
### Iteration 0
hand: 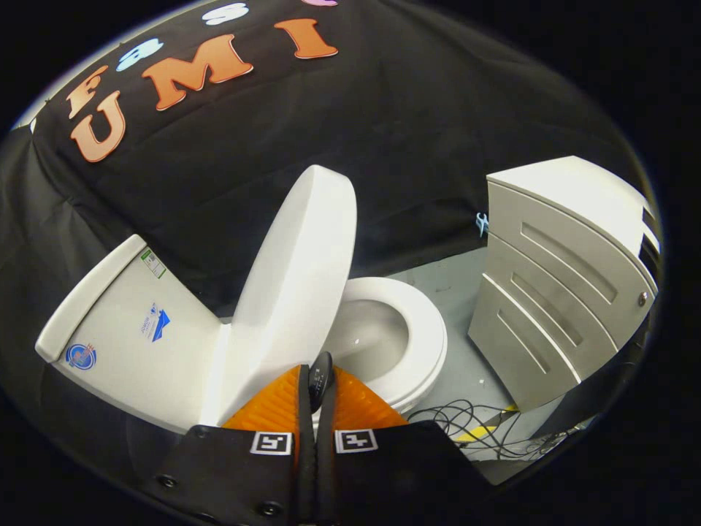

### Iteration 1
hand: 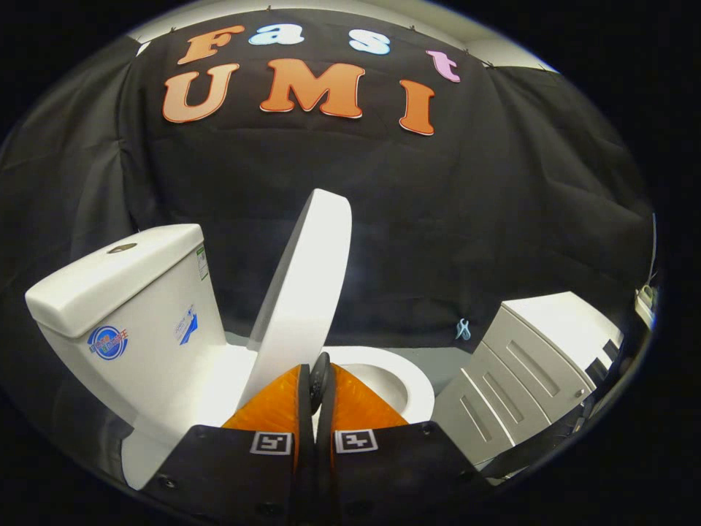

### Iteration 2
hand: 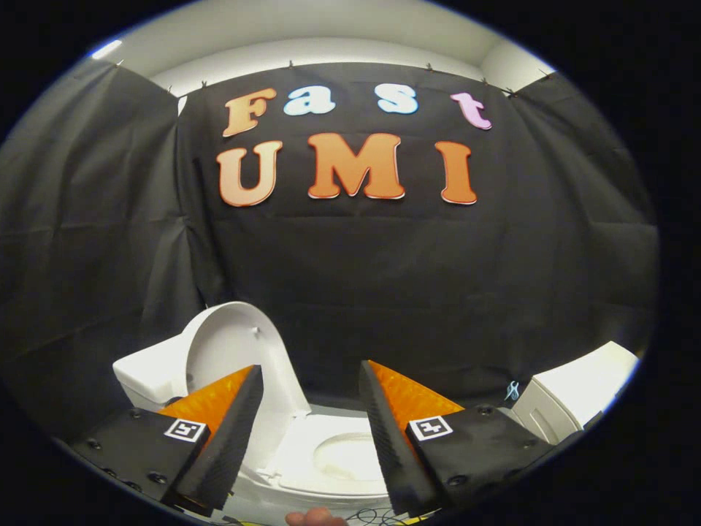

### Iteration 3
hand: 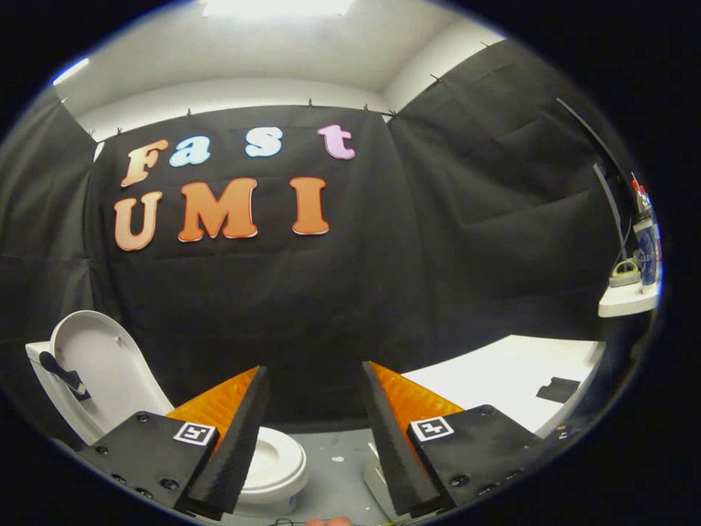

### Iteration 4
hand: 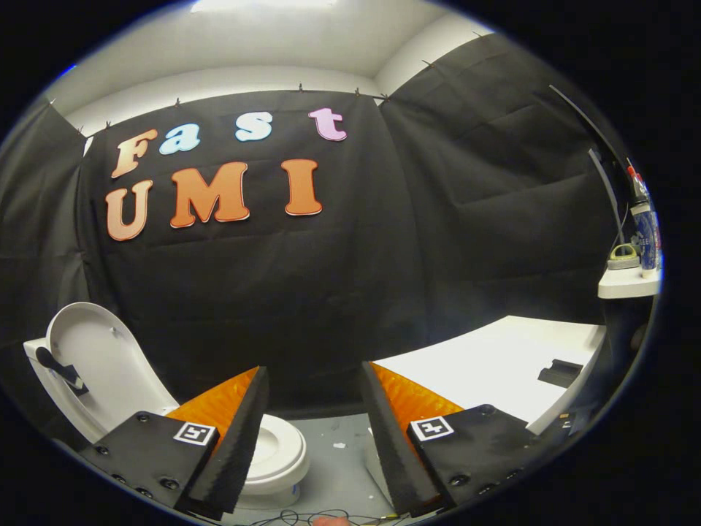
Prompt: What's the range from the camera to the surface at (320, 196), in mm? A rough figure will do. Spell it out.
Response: one thousand one hundred seventy-seven millimetres

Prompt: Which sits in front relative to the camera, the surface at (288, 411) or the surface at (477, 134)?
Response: the surface at (477, 134)

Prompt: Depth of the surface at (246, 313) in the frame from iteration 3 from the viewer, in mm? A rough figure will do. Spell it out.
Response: one thousand sixty-seven millimetres

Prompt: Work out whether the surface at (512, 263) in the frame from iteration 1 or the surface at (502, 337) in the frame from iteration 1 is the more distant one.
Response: the surface at (512, 263) in the frame from iteration 1

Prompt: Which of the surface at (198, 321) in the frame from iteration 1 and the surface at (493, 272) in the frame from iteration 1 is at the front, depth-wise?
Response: the surface at (198, 321) in the frame from iteration 1

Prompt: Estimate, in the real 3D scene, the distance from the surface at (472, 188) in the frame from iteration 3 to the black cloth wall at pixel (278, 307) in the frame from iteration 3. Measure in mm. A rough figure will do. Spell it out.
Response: one thousand two hundred twenty-one millimetres

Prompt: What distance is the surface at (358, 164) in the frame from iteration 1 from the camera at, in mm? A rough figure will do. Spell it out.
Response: nine hundred thirty-nine millimetres

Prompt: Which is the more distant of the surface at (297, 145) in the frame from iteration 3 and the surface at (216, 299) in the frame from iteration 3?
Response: the surface at (297, 145) in the frame from iteration 3

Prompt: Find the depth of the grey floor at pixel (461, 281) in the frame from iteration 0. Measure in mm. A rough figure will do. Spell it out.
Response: one thousand three hundred fifty-five millimetres

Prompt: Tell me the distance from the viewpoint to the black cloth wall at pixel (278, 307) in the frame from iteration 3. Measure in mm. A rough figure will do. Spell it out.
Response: one thousand one hundred thirteen millimetres

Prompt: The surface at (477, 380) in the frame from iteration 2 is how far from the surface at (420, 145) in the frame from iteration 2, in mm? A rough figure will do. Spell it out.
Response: one thousand five hundred forty-five millimetres

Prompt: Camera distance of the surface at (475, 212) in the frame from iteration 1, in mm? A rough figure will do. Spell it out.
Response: one thousand one hundred forty-one millimetres

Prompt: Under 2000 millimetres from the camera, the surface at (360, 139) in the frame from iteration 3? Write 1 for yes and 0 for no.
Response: 1

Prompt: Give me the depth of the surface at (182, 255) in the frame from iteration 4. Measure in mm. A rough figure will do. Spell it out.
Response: nine hundred sixty-eight millimetres

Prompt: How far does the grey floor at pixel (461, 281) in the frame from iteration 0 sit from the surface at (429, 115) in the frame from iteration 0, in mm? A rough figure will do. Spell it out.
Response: one thousand ninety-eight millimetres

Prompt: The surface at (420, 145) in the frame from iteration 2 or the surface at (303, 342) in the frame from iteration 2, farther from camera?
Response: the surface at (303, 342) in the frame from iteration 2

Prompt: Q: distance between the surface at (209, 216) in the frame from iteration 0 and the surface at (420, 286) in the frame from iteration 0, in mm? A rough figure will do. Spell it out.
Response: one thousand two hundred sixty-eight millimetres

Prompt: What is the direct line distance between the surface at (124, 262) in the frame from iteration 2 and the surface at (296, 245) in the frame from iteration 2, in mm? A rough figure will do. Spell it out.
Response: eight hundred twenty millimetres

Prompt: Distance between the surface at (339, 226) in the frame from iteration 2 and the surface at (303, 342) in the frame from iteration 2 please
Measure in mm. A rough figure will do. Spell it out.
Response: seven hundred thirteen millimetres

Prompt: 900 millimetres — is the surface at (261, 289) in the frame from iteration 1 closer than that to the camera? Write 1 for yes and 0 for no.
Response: 0

